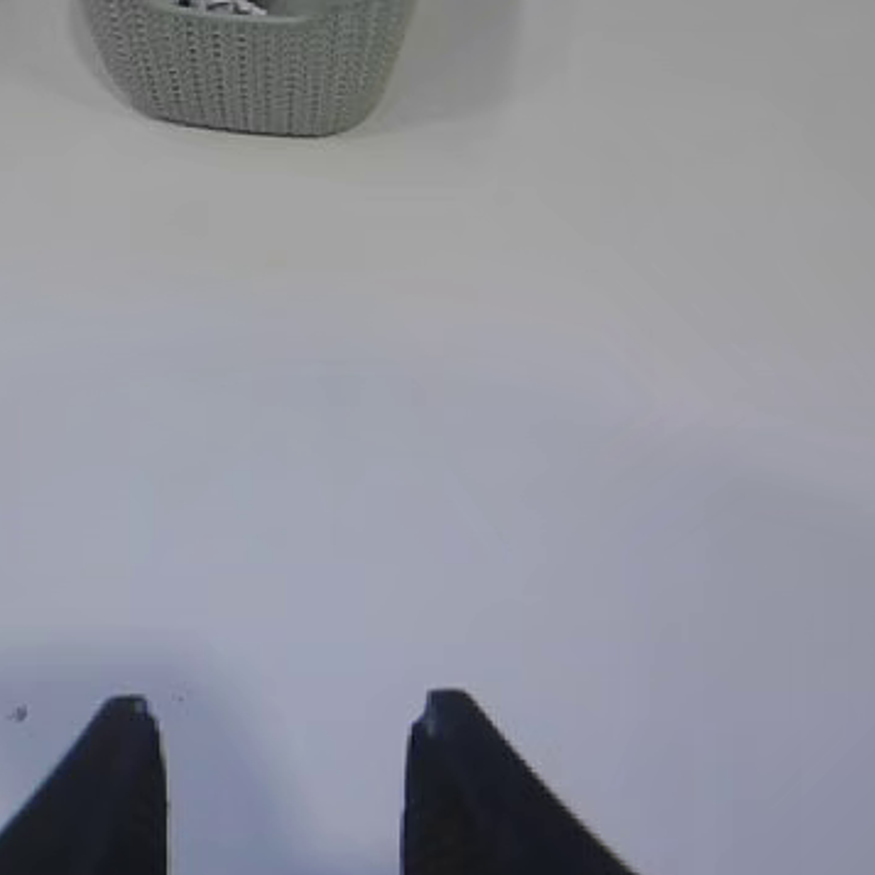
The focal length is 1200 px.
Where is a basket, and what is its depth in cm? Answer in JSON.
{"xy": [305, 69], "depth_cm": 50.6}
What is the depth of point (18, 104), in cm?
56.4
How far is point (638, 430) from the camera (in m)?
0.478
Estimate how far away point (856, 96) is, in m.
0.566
